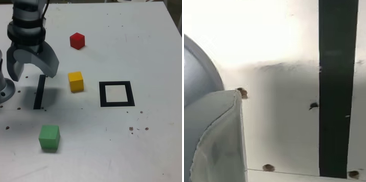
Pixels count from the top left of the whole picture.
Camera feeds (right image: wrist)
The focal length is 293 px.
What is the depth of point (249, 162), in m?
0.24
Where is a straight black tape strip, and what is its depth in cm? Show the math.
Pixel: (337, 67)
Edge pixels: (320, 65), (354, 67)
Size in pixels = sqrt((354 - 320)^2 + (67 - 65)^2) = 34 px
Physical size ≈ 2.0 cm
Depth = focal length * physical size / size in pixels = 293 * 2.0 / 34 = 17.2 cm
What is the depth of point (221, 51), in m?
0.19
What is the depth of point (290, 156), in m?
0.22
